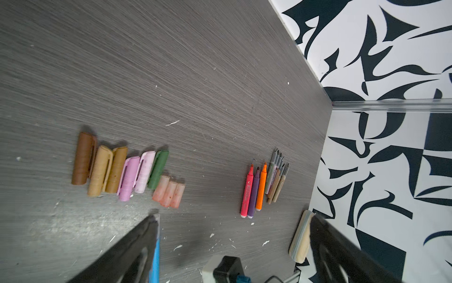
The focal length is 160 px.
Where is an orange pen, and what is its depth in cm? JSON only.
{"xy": [261, 190], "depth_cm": 42.6}
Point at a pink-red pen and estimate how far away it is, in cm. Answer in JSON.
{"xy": [244, 212], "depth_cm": 38.6}
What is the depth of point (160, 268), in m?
0.276
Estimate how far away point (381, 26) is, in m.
0.394
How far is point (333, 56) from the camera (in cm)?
52.9
